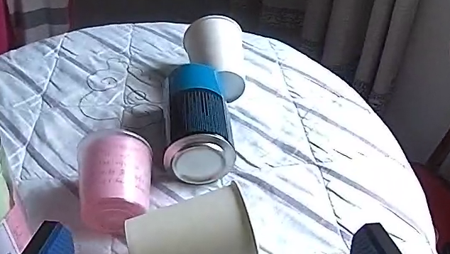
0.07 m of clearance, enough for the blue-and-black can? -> yes
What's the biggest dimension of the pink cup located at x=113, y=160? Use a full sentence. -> Measured end to end, the pink cup located at x=113, y=160 is approximately 0.085 m.
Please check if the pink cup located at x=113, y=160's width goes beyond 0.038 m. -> yes
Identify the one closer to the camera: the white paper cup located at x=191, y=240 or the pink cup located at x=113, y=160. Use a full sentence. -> Looking at the white paper cup located at x=191, y=240 and the pink cup located at x=113, y=160, the camera sits closer to the white paper cup.
